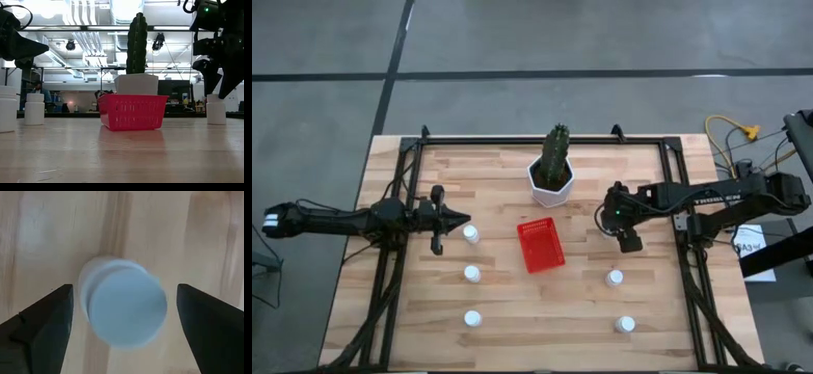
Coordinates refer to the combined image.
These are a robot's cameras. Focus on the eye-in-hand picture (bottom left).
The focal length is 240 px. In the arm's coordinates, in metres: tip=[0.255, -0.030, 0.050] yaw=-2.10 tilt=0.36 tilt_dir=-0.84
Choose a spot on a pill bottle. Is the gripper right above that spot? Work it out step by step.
Pill bottle: pixel (121, 305)
Where the gripper would land: (132, 297)
Gap right in the picture ≈ -0.007 m
Gap up in the picture ≈ 0.000 m
Picture right, in the arm's axes = (cos(yaw), sin(yaw)) = (cos(-2.10), sin(-2.10)) = (-0.505, -0.863)
Picture up, in the arm's axes = (-sin(yaw), cos(yaw)) = (0.863, -0.505)
Move = gap right · picture right + gap up · picture up = -0.007 · (-0.505, -0.863) + 0.000 · (0.863, -0.505) = (0.004, 0.006) m
Target = tip + move = (0.255, -0.030) + (0.004, 0.006) = (0.259, -0.024) m
Length of the move = √(0.004² + 0.006²) = 0.007 m
Lined up (within 0.02 m)? 0.007 < 0.02, so yes
